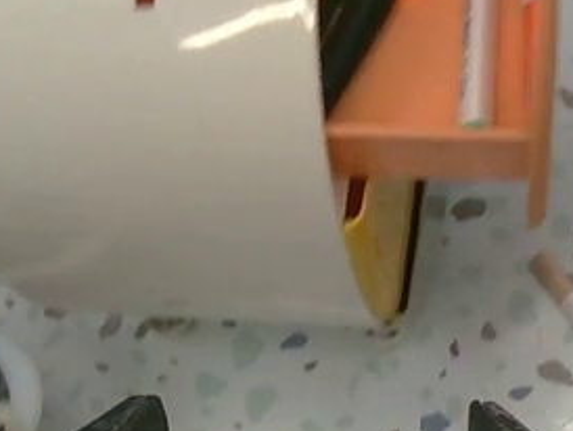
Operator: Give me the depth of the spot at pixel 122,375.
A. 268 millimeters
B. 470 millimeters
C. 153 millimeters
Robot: B.
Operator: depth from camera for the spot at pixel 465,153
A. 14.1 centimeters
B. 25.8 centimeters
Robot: B.
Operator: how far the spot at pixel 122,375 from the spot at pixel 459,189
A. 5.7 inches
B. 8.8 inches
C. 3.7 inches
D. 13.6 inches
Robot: B.
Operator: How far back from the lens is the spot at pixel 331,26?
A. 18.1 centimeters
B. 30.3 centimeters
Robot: B.
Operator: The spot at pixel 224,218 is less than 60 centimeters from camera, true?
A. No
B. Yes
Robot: B.
